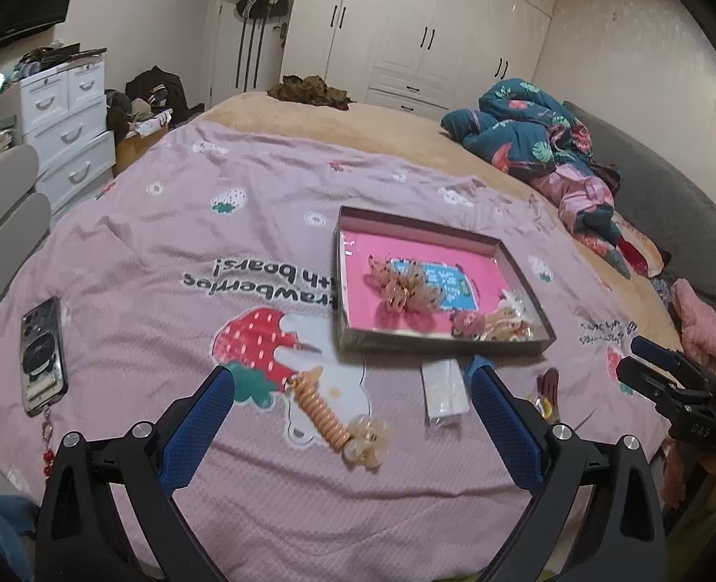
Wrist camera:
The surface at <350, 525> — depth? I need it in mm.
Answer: About 170 mm.
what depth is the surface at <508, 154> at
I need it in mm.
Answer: About 1063 mm.
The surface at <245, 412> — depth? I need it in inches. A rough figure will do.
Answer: About 8 in.
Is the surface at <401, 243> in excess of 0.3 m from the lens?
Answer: Yes.
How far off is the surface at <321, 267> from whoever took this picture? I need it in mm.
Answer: About 372 mm.
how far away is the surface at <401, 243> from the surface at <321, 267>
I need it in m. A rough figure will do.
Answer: About 0.15 m.
